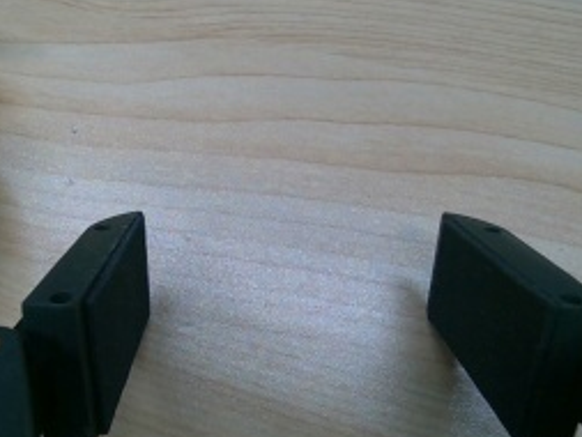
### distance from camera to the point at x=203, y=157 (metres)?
0.127

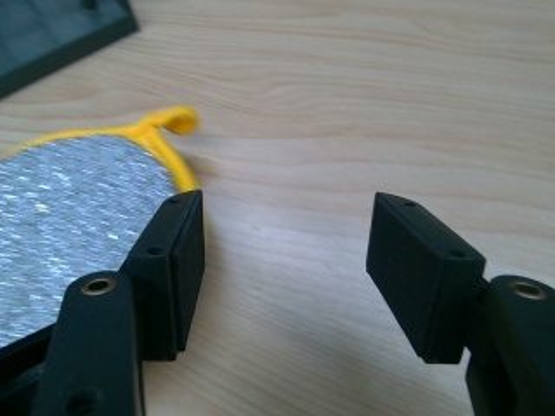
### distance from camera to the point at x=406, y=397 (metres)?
0.123

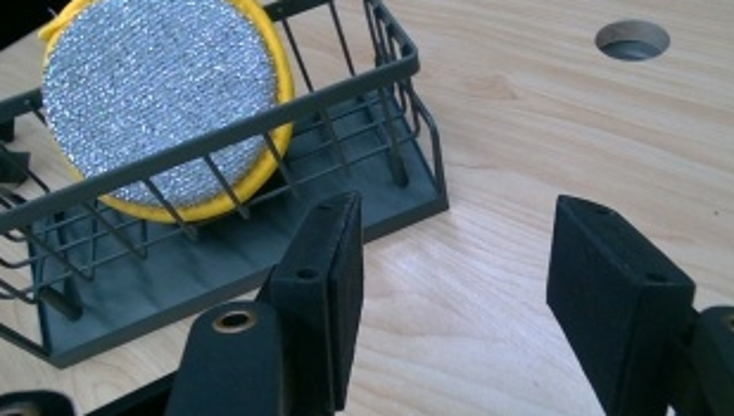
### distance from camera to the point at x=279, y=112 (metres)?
0.228

